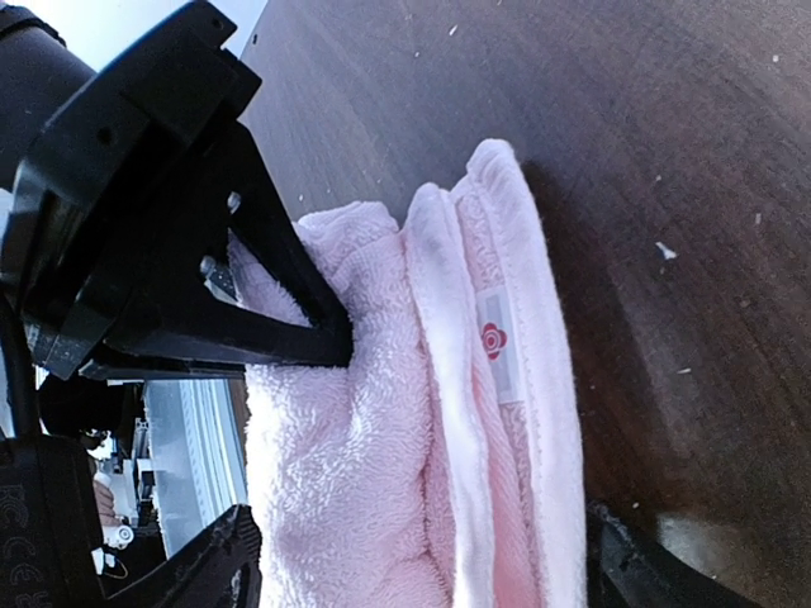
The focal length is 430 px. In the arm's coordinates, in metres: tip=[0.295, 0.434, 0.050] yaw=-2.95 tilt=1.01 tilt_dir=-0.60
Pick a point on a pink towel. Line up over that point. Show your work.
Pink towel: pixel (415, 475)
Spot straight below the gripper: (418, 531)
Gap right in the image ≈ -0.011 m
Gap up in the image ≈ 0.011 m
Image right, in the arm's axes = (cos(yaw), sin(yaw)) = (cos(-2.95), sin(-2.95)) = (-0.982, -0.190)
Image up, in the arm's axes = (-sin(yaw), cos(yaw)) = (0.190, -0.982)
Move = gap right * image right + gap up * image up = -0.011 * (-0.982, -0.190) + 0.011 * (0.190, -0.982) = (0.013, -0.009) m
Target = tip + move = (0.295, 0.434) + (0.013, -0.009) = (0.308, 0.425) m
Distance to move = sqrt(0.013^2 + (-0.009)^2) = 0.016 m
Lined up before moving (within 0.02 m)? 0.016 < 0.02, so yes
